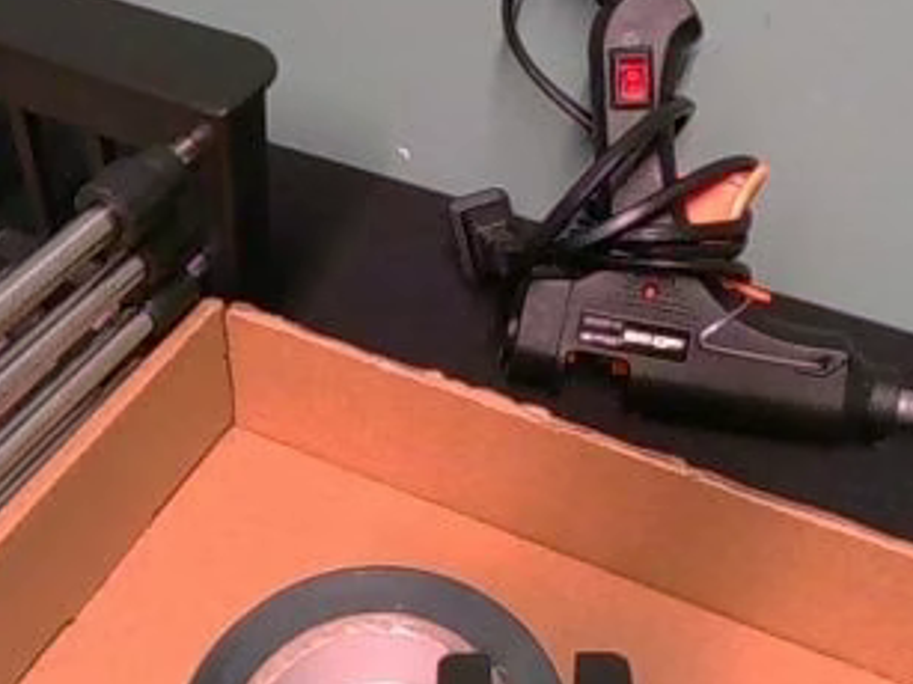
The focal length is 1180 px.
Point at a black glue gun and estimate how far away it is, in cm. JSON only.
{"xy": [679, 361], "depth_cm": 29.8}
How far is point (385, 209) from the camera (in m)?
0.38
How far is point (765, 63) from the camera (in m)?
0.31
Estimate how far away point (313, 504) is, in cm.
27.9
